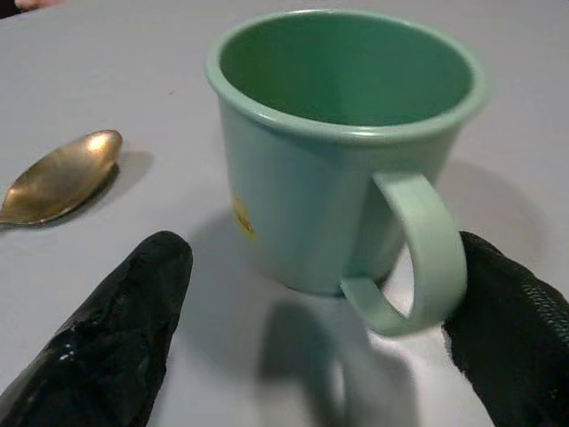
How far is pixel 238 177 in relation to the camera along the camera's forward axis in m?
0.124

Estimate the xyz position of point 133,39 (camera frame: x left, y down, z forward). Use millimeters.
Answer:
(132, -154, 321)

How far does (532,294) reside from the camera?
0.066 meters

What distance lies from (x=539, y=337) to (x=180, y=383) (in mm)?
110

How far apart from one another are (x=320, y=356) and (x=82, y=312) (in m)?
0.093

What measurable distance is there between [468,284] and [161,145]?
0.187 m

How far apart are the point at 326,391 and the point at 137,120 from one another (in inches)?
7.72

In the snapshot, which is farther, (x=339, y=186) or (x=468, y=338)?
(x=339, y=186)

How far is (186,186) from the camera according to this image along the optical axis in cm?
19.4

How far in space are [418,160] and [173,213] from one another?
0.407 feet

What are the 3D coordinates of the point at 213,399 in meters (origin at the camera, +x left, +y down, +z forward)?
(0.023, 0.064, 0.124)

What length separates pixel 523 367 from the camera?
0.211 ft

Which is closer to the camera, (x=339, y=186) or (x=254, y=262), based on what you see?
(x=339, y=186)

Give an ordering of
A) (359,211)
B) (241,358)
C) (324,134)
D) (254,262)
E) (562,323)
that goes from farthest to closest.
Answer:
(254,262) → (241,358) → (359,211) → (324,134) → (562,323)

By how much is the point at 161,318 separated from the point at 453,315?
0.218ft

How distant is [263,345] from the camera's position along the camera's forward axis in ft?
0.448

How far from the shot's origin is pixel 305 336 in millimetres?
139

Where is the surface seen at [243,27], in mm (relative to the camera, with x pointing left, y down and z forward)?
(14, -65, 126)

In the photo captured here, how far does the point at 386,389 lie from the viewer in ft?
0.417

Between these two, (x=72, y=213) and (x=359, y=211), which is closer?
(x=359, y=211)

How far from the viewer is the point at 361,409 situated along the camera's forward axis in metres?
0.123

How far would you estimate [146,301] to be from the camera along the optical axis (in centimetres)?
7.4

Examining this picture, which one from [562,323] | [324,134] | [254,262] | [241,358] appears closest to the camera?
[562,323]
